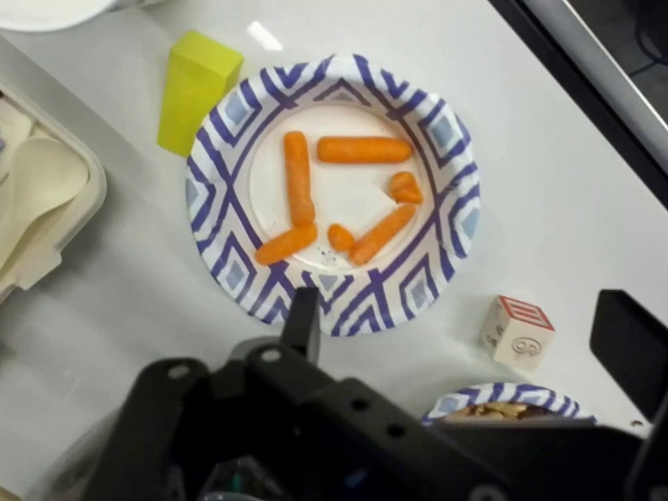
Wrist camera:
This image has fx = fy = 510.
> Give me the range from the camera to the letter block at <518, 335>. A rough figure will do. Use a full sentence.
Measured from the camera, the letter block at <518, 335> is 29 cm away.
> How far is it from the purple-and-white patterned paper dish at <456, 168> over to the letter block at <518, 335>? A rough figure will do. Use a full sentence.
Measured in 3D, the distance from the purple-and-white patterned paper dish at <456, 168> to the letter block at <518, 335> is 11 cm.
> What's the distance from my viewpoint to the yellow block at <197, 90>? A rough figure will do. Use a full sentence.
The yellow block at <197, 90> appears at a camera distance of 26 cm.
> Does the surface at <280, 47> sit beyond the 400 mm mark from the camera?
nope
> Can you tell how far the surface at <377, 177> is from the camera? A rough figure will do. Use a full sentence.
From the lens, the surface at <377, 177> is about 29 cm away.
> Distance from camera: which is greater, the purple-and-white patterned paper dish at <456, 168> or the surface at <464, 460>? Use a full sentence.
Measured from the camera, the farther of the purple-and-white patterned paper dish at <456, 168> and the surface at <464, 460> is the purple-and-white patterned paper dish at <456, 168>.
